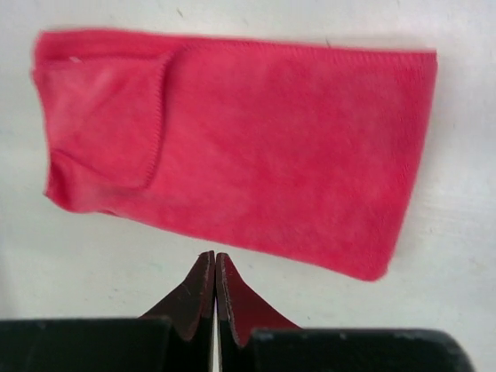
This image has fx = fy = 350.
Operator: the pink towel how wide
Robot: Roughly 5.9 in.
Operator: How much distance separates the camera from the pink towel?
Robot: Somewhere near 9.8 in.
